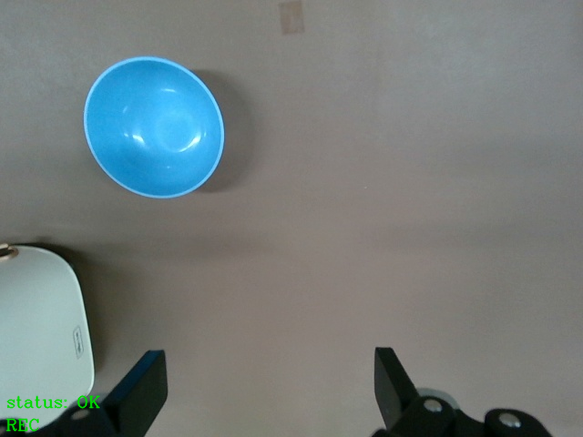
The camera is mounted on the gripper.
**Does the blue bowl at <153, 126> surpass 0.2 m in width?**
No

